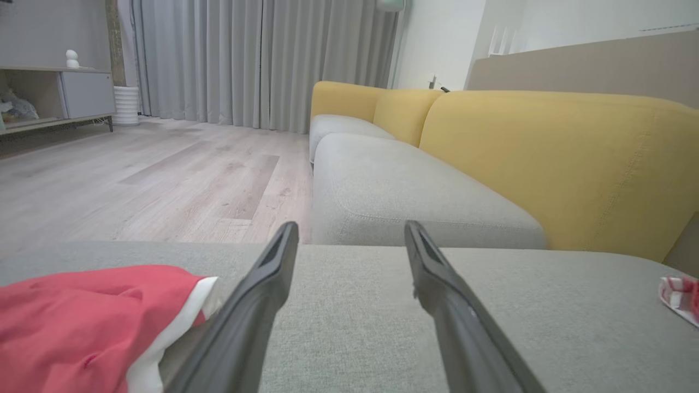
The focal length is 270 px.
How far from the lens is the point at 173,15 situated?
9.120 ft

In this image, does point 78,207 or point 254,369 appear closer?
point 254,369

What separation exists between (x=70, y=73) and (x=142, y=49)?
1.478 meters

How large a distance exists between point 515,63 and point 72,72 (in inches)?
108.60

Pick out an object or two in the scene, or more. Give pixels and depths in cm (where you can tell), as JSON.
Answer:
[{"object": "yellow backrest", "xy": [546, 158], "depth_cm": 73.5}, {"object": "wooden floor", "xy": [164, 174], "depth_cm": 148.5}, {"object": "striped red garment", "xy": [681, 295]}]

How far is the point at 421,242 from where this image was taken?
8.9 centimetres

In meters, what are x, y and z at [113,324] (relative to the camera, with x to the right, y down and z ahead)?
(-0.143, 0.071, 0.155)

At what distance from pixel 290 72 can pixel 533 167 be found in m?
3.109

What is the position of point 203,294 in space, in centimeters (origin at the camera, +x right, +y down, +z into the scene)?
(-10.1, 6.0, 18.4)

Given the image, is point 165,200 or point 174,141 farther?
point 174,141

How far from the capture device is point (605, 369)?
211 mm

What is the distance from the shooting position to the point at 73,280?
0.193 m

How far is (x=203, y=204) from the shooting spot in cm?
122.7

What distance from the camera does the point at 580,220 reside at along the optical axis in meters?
0.632

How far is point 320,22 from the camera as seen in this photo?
3029mm

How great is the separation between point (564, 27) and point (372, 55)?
7.619 ft

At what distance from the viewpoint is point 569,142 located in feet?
2.213

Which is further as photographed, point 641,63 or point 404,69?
point 404,69
